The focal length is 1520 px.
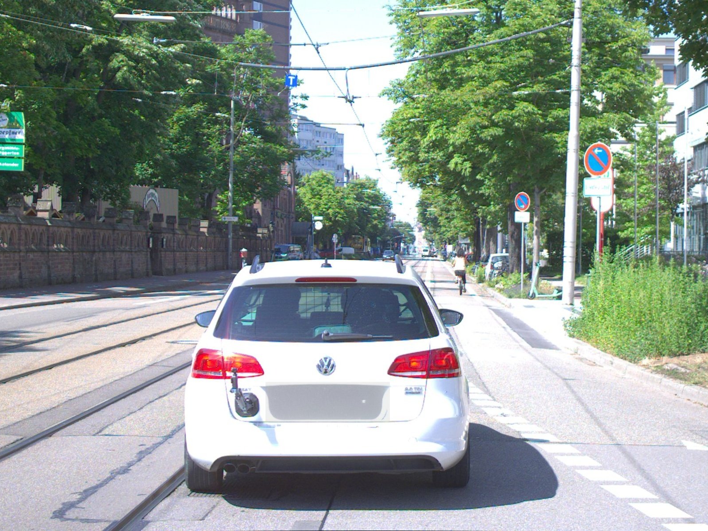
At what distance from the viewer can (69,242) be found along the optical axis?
51.9 meters

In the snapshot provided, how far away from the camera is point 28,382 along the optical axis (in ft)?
54.6

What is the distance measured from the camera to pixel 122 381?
17.0 meters

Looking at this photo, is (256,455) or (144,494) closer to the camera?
(256,455)

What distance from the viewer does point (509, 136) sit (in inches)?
1906

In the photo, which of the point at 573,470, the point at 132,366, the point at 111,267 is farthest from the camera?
the point at 111,267

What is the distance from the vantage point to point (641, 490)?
32.6 ft

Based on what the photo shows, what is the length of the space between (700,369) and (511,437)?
6421 millimetres

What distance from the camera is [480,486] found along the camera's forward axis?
981 cm

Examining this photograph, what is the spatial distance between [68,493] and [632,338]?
14194 mm

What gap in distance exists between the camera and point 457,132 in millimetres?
58773

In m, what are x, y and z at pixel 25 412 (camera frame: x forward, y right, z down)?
(13.95, -3.02, 1.34)

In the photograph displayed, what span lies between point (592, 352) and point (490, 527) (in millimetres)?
15867

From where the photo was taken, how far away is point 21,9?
46.7 meters

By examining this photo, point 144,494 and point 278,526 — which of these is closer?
point 278,526

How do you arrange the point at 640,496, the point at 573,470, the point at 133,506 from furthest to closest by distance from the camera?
1. the point at 573,470
2. the point at 640,496
3. the point at 133,506

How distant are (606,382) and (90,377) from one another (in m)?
6.24

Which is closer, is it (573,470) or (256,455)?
(256,455)

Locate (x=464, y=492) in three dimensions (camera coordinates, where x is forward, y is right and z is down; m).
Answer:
(8.85, 0.64, 1.31)

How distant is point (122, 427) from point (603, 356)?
11277mm

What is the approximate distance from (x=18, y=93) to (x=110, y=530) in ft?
127

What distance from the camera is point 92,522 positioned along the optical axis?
853cm

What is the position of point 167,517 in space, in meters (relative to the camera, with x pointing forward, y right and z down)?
(8.62, -1.06, 1.42)
